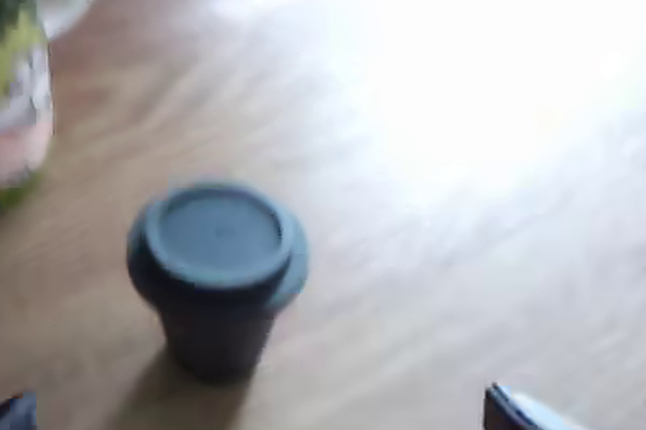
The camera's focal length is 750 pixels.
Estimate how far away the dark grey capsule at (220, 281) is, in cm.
14.9
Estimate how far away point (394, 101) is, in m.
0.239
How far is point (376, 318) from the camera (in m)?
0.184
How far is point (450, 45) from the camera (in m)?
0.259
